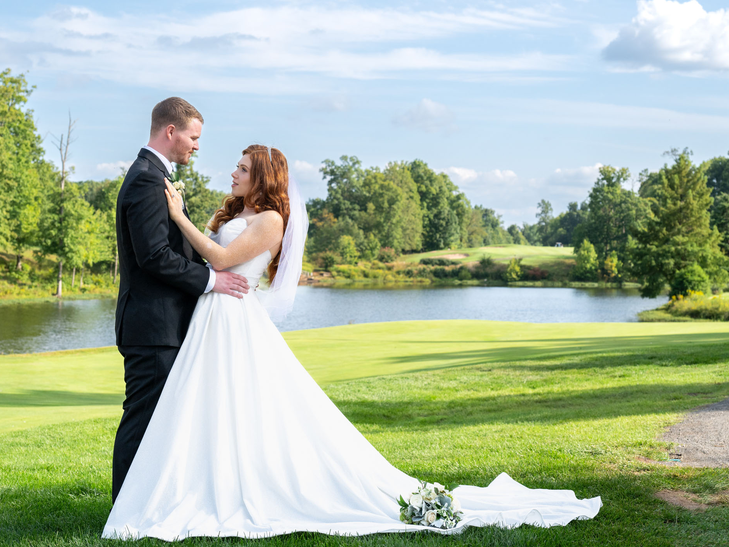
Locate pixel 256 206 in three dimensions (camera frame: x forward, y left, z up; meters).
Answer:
(4.14, 0.68, 0.42)

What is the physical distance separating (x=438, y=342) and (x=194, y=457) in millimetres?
17563

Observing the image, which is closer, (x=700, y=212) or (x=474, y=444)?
(x=474, y=444)

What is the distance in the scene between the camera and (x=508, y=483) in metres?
4.81

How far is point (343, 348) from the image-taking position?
19.8 metres

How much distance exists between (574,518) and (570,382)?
856cm

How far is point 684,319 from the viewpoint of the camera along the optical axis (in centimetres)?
3484

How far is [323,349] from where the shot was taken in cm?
1948

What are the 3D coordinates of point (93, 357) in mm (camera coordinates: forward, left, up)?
(17740, 7443, -2313)

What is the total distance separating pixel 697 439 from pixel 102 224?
175ft

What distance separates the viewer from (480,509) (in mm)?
4191

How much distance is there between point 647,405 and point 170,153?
733 cm

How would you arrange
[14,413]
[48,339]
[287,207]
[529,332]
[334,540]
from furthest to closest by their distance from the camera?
[48,339], [529,332], [14,413], [287,207], [334,540]

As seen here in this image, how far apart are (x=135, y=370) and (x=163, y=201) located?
1018 millimetres

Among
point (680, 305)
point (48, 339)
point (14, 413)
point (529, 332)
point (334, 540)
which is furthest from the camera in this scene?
point (680, 305)

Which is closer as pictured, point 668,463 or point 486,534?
point 486,534

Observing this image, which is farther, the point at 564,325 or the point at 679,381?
the point at 564,325

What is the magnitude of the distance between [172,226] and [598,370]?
11.4 metres

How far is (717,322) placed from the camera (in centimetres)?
2562

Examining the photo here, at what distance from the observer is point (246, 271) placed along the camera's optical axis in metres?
4.16

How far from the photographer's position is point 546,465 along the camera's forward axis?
570cm

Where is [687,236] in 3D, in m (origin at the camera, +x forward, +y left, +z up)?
(46.07, -21.60, 2.50)

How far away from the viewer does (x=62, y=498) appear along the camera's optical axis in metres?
4.71
